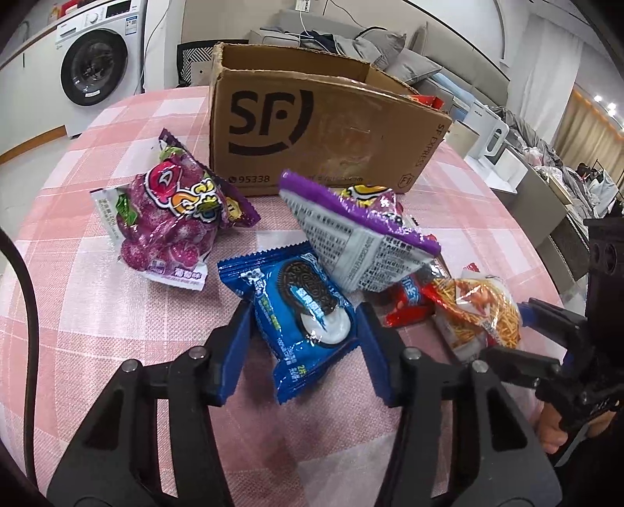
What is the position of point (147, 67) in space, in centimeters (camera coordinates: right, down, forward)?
(-115.6, -129.4, 109.1)

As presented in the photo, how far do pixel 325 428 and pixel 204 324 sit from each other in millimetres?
114

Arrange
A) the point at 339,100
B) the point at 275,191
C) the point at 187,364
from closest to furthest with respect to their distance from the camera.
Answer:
the point at 187,364, the point at 339,100, the point at 275,191

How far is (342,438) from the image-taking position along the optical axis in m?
0.124

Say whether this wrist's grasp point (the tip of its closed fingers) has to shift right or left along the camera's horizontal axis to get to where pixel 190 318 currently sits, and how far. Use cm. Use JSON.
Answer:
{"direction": "left", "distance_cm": 8.5}

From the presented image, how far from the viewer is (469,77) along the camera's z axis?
6.982 feet

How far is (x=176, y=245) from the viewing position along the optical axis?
0.157 metres

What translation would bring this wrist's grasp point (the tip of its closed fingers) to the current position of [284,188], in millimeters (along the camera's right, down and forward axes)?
(-12, -68, 7)

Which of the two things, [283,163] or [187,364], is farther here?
[283,163]

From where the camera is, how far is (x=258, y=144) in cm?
19.6

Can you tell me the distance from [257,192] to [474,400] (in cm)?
24.2

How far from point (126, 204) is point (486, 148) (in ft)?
4.731

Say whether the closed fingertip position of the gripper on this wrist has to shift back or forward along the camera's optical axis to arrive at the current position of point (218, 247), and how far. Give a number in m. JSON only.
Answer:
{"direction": "forward", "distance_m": 0.070}

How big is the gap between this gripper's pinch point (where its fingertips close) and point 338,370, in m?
0.067

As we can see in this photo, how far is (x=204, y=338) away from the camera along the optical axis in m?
0.151

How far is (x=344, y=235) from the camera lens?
14.0 cm

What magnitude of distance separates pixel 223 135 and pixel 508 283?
41.4cm

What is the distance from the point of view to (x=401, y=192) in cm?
31.5

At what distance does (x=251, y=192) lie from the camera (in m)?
0.241

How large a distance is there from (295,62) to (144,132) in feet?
0.861

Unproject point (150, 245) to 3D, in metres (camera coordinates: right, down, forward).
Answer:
(-0.109, 0.001, 0.143)

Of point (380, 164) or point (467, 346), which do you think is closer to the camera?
point (467, 346)

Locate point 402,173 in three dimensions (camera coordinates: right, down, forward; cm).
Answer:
(12.3, -9.1, 27.9)

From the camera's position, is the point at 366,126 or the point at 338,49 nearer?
the point at 366,126

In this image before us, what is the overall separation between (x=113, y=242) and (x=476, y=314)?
0.274 meters

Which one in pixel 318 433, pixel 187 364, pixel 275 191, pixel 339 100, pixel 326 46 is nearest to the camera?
pixel 187 364

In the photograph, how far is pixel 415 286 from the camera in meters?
0.174
